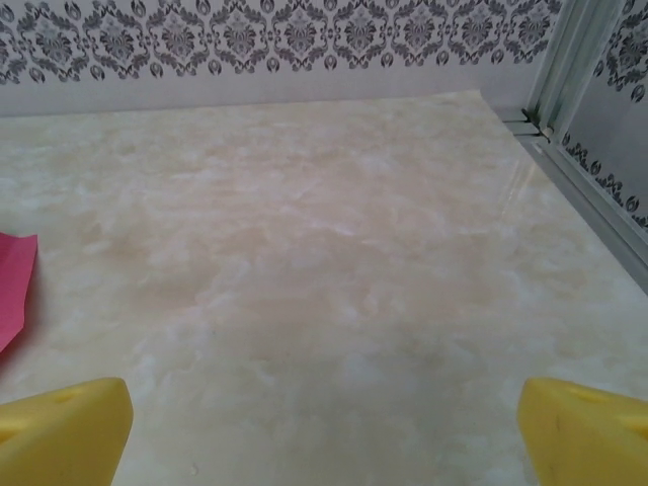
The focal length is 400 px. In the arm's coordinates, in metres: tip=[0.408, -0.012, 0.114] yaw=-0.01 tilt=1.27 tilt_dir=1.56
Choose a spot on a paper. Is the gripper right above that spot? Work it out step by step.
Paper: pixel (16, 250)
Where the gripper would land: below the picture
Gap right in the picture ~ -0.210 m
Gap up in the picture ~ 0.152 m
Picture right, in the arm's axes = (cos(yaw), sin(yaw)) = (cos(-0.01), sin(-0.01)) = (1.000, -0.010)
Picture up, in the arm's axes = (-sin(yaw), cos(yaw)) = (0.010, 1.000)
Move = gap right * picture right + gap up * picture up = -0.210 * (1.000, -0.010) + 0.152 * (0.010, 1.000) = (-0.208, 0.154) m
Target = tip + move = (0.408, -0.012) + (-0.208, 0.154) = (0.200, 0.142) m
Distance to move = sqrt((-0.208)**2 + 0.154**2) = 0.259 m
Lined up (within 0.02 m)? 0.259 >= 0.02, so no
